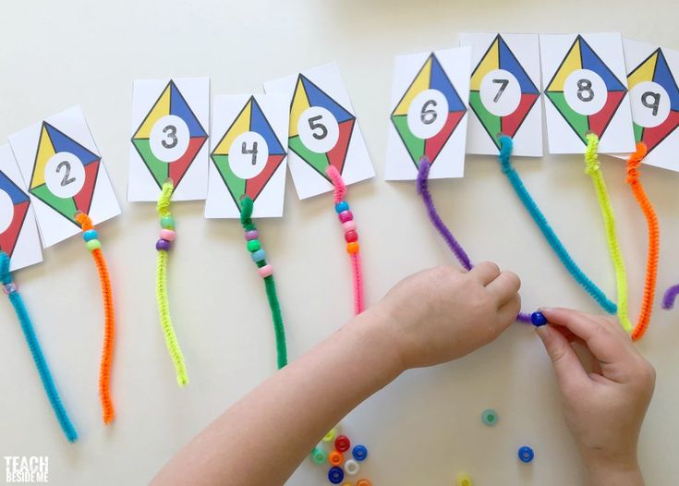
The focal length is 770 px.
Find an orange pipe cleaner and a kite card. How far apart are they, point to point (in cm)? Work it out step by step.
Orange pipe cleaner: at (107, 314), depth: about 47.2 cm
Kite card: at (63, 175), depth: about 48.8 cm
Difference in the image plane: about 9.2 cm
Depth difference = 48.8 - 47.2 = 1.6 cm
Distance = sqrt(difference in the image plane^2 + depth difference^2) = sqrt(9.2^2 + 1.6^2) = 9.3 cm
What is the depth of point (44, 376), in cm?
47.1
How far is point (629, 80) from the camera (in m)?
0.465
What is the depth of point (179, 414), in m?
0.463
